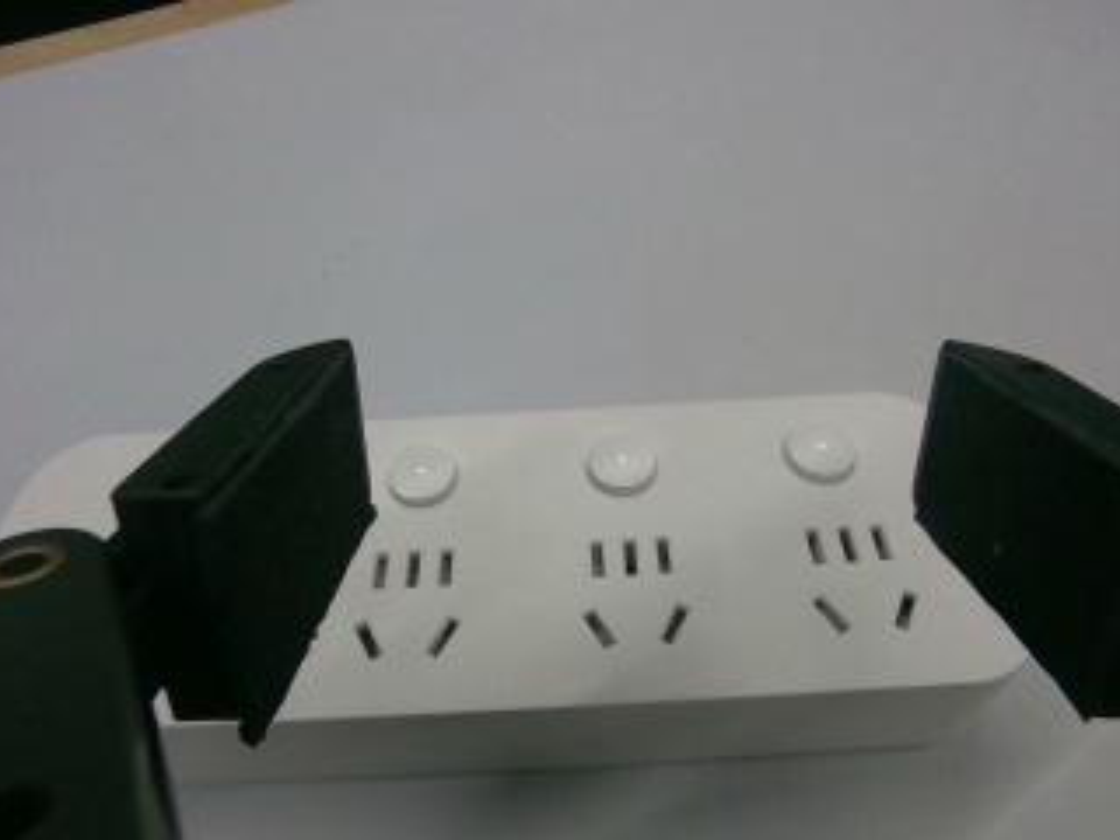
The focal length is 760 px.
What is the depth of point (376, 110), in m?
0.341
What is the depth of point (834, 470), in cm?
15.9
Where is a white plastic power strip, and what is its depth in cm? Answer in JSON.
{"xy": [652, 586], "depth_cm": 14.5}
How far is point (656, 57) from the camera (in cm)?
36.1
